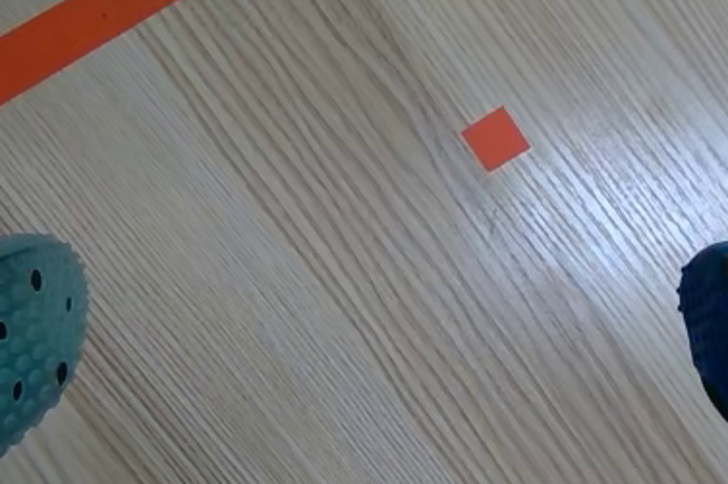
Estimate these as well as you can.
> What's the minimum gripper opening that fits around the small orange square? Answer in mm. Number only.
19
